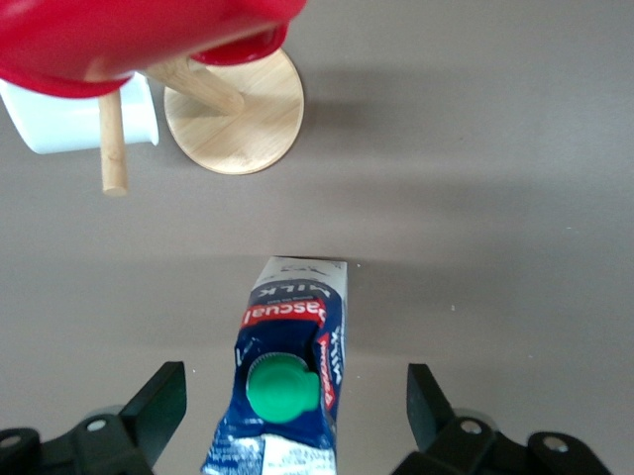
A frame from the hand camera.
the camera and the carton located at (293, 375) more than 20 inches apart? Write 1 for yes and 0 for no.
0

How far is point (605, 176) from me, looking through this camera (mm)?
349

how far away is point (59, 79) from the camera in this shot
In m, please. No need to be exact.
0.11

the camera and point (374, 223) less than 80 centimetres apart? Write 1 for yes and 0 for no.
1

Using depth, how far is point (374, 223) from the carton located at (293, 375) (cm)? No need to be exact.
21

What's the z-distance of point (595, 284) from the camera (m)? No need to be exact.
0.37

